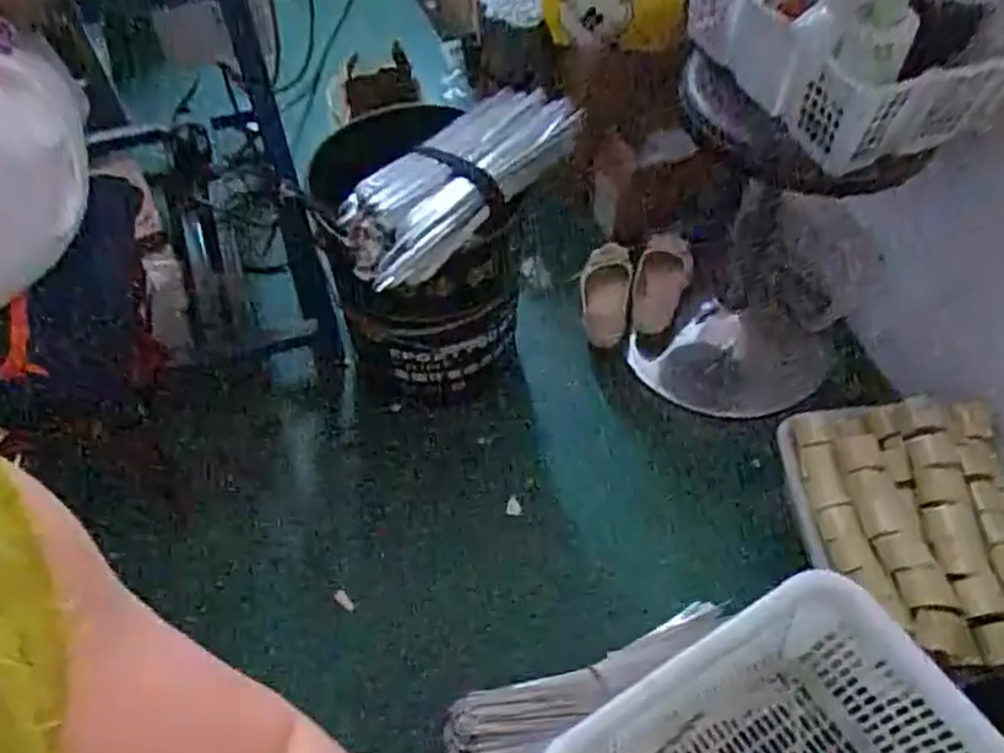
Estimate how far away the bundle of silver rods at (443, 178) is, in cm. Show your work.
Edge pixels: (360, 279), (565, 97)
True size ≈ 34.7 cm
Size in pixels = √((565 − 360)² + (279 − 97)²) = 274 px
Focal length ≈ 800 px
Distance = focal length × true size / size in pixels = 800 × 34.7 / 274 = 101.3 cm
